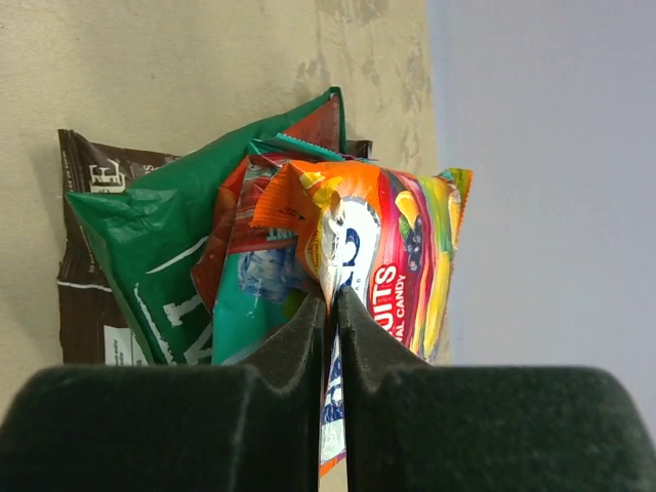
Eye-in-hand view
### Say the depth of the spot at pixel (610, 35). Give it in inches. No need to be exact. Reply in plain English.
The distance from the camera to the spot at pixel (610, 35) is 14 inches.

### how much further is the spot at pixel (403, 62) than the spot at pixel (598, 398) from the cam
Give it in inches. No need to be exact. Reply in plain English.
Compared with the spot at pixel (598, 398), the spot at pixel (403, 62) is farther from the lens by 15 inches.

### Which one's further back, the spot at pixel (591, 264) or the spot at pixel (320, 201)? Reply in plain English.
Of the spot at pixel (591, 264) and the spot at pixel (320, 201), the more remote from the camera is the spot at pixel (591, 264).

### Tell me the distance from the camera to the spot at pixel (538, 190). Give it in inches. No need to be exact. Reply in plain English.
The distance from the camera to the spot at pixel (538, 190) is 18 inches.

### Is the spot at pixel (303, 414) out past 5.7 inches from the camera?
No

